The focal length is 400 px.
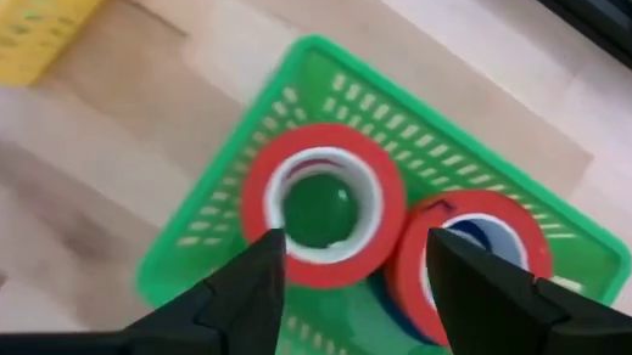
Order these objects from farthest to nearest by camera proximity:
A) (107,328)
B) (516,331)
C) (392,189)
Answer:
1. (107,328)
2. (392,189)
3. (516,331)

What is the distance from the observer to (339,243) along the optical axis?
15.5 cm

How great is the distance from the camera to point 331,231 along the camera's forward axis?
19.6cm

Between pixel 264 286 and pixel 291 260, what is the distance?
0.067 metres

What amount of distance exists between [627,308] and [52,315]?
28.9 centimetres

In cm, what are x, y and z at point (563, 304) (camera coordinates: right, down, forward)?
(4.2, 2.2, 6.5)

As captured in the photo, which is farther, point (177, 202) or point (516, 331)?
point (177, 202)

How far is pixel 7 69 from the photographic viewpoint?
0.559 ft

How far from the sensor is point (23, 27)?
0.161m

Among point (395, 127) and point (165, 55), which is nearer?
point (395, 127)

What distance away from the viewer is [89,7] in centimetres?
19.3

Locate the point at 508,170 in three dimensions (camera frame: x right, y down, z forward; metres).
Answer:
(0.072, -0.002, 0.145)

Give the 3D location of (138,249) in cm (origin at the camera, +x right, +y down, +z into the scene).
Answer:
(-8.6, 3.5, 19.3)

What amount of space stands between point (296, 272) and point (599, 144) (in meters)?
0.179

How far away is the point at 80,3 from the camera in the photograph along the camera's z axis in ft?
0.602

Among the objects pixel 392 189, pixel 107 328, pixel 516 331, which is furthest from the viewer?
pixel 107 328

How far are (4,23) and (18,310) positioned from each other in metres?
0.129

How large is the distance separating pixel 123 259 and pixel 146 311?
0.028m

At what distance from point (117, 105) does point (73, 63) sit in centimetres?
3.0

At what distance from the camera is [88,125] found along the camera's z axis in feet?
0.647

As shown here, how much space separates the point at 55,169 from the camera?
0.195 metres

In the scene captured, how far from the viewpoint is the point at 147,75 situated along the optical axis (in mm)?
201

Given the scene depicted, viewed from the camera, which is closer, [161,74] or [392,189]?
[392,189]
